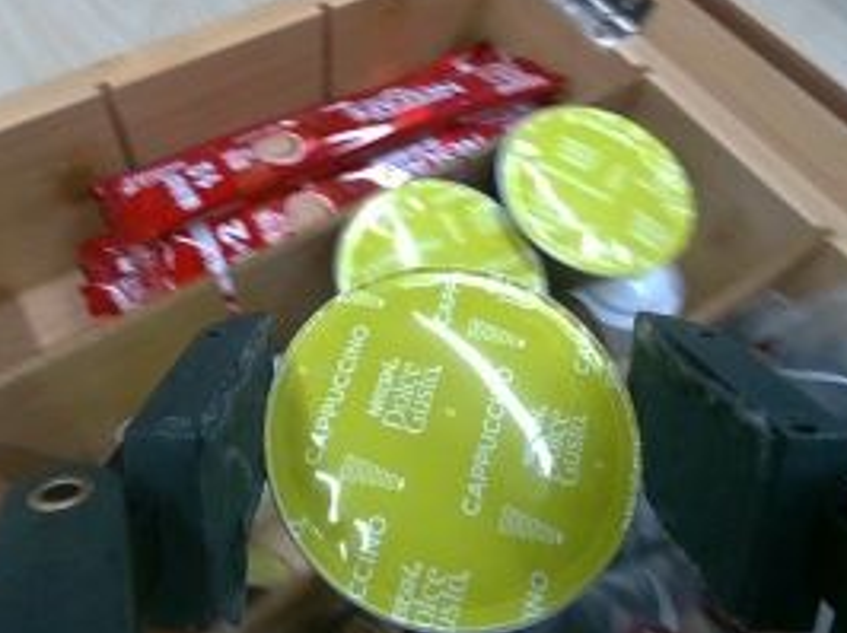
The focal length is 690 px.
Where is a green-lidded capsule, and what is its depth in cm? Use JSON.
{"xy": [450, 450], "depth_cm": 8.2}
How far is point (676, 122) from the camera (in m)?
0.20
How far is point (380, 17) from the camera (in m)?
0.22
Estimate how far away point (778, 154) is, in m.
0.19
